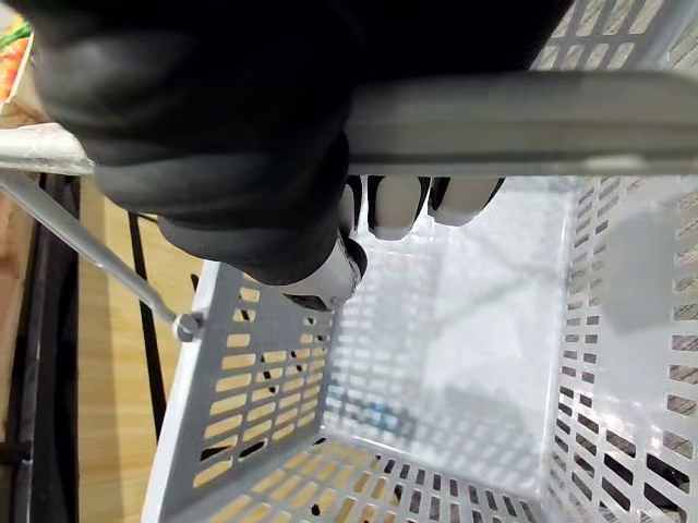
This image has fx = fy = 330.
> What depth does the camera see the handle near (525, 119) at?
The handle near (525, 119) sits about 5.9 centimeters away.
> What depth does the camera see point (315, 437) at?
Point (315, 437) sits about 29.9 centimeters away.
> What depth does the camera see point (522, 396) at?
Point (522, 396) sits about 27.5 centimeters away.
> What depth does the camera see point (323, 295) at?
Point (323, 295) sits about 10.5 centimeters away.
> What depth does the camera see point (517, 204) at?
Point (517, 204) sits about 29.5 centimeters away.
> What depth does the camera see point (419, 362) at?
Point (419, 362) sits about 30.5 centimeters away.
